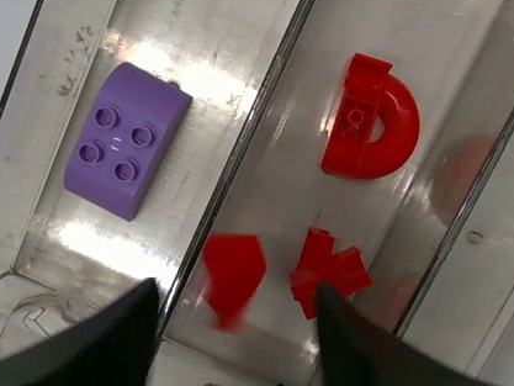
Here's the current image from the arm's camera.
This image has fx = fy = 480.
Give me the side offset to the lilac four-stud block near (127, 139), measured from the fingertips. (Unit: mm) Format: JSON Use signs: + is left. -> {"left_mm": 47}
How far forward must the end effector still travel before its fingertips come level with the lilac four-stud block near (127, 139) (mm)? Format: JSON -> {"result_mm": 72}
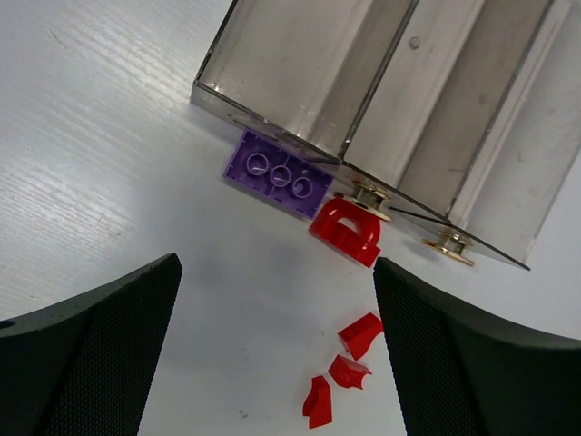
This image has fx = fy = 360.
Give me the side offset to the bins near (381, 82), measured from the fingertips. (Unit: mm) Format: JSON Use signs: + is left. -> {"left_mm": -68}
How far forward must the end effector still travel before its fingertips come level with the purple brick near (277, 174) (mm)? Format: JSON -> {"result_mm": 78}
